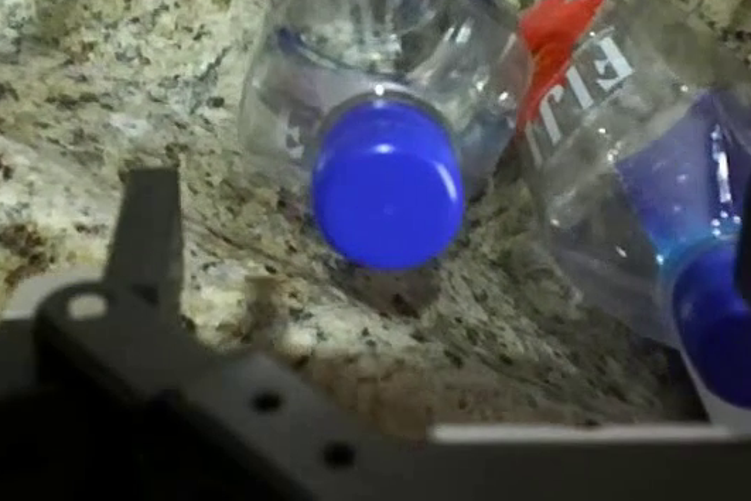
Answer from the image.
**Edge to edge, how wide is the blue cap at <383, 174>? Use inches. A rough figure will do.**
Just about 1 in.

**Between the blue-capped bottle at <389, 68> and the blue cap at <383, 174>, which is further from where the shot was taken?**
The blue-capped bottle, it's more distant.

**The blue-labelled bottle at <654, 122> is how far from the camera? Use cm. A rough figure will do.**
Roughly 25 cm.

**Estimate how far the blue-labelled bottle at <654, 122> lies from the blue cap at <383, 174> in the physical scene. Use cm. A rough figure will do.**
Just about 9 cm.

